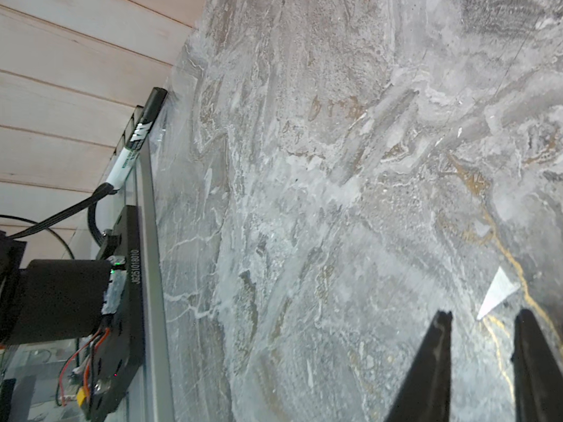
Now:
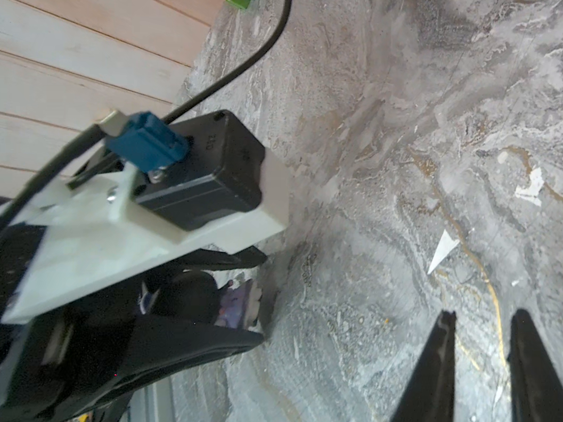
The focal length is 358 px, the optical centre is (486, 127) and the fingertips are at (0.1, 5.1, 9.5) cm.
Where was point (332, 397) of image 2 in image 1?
out of view
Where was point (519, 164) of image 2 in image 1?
out of view
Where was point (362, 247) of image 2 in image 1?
[391, 269]
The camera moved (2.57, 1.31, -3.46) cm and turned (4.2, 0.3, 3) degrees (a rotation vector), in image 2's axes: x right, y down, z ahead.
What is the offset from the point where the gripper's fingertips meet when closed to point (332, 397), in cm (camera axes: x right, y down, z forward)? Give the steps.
Same point in image 1: out of view, so can't triangulate
Depth ≈ 17.0 cm
Right of the camera ≈ -7.3 cm
Down from the camera ≈ 12.0 cm
Offset = (right, down, depth) − fingertips = (-7.3, 12.0, 17.0) − (0.1, 5.1, 9.5) = (-7.4, 6.9, 7.5) cm
Is that point where the fingertips would close? no
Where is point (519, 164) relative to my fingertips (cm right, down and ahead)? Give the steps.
Same point in image 1: out of view, so can't triangulate
Depth ≈ 14.7 cm
Right of the camera = (x − centre x) × depth ÷ focal length = (519 − 486) × 14.7 ÷ 358 = 1.4 cm
Down from the camera = (y − centre y) × depth ÷ focal length = (164 − 127) × 14.7 ÷ 358 = 1.5 cm
Offset = (right, down, depth) − fingertips = (1.4, 1.5, 14.7) − (0.1, 5.1, 9.5) = (1.3, -3.6, 5.2) cm
Is that point where the fingertips would close? no
